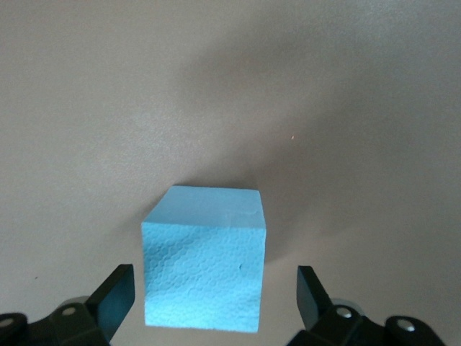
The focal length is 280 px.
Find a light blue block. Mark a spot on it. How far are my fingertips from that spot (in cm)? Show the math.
Where the fingertips would meet: at (215, 281), depth ~ 16.4 cm
Light blue block: at (204, 233), depth ~ 13.1 cm
Forward = object depth - fingertip depth = 13.1 - 16.4 = -3.3 cm
Right of the fingertips ~ -0.3 cm
Down from the fingertips ~ -3.5 cm
Total distance = sqrt(forward**2 + right**2 + down**2) = sqrt((-3.3)**2 + (-0.3)**2 + (-3.5)**2) = 4.8 cm
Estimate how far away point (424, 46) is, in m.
0.164
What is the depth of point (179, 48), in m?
0.167
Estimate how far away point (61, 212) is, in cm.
19.5
